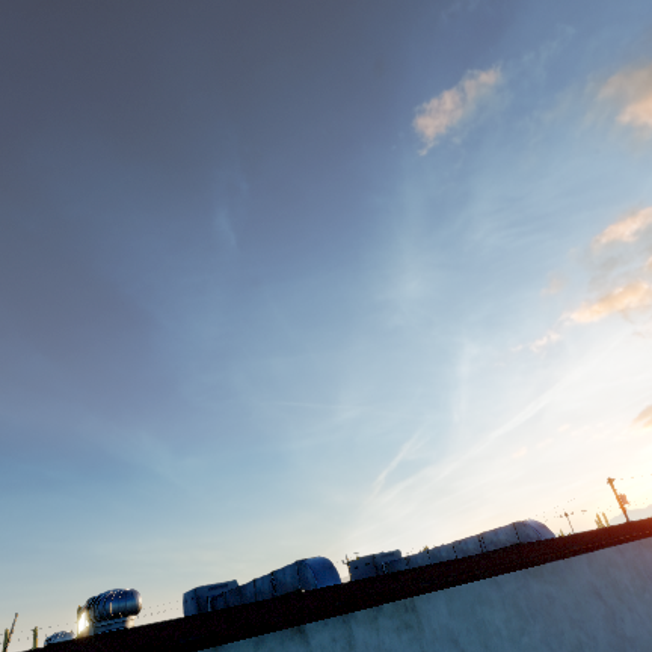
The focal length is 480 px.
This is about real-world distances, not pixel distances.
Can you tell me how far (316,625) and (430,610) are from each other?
4.36 feet

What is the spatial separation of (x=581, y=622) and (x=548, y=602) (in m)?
0.53

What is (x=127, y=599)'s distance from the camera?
18.3 feet

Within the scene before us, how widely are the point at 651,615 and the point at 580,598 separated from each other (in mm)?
1331

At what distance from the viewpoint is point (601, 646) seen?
5534 millimetres

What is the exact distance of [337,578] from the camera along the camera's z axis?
6996 mm

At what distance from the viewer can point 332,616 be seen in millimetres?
4332

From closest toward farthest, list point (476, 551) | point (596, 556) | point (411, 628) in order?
point (411, 628), point (596, 556), point (476, 551)

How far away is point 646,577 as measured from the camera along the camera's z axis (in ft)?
21.4

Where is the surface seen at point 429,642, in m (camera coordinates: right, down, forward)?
(1.05, 3.22, 4.65)

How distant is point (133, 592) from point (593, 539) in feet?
19.7

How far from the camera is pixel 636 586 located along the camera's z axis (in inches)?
249

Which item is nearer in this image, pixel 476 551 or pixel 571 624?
pixel 571 624

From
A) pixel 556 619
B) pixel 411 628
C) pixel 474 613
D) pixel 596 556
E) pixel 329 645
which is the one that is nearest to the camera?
pixel 329 645

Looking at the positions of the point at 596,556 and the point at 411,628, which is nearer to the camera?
the point at 411,628

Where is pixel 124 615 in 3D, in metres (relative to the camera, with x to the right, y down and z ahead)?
(-2.33, 3.42, 5.50)

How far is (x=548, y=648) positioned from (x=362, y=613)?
2429 millimetres

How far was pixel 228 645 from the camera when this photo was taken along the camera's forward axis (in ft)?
12.8

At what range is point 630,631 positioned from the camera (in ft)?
19.2

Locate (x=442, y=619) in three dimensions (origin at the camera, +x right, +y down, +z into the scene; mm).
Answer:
(1232, 3114, 4843)

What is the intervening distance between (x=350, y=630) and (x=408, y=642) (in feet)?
2.12

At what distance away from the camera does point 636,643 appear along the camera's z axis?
5.79 m
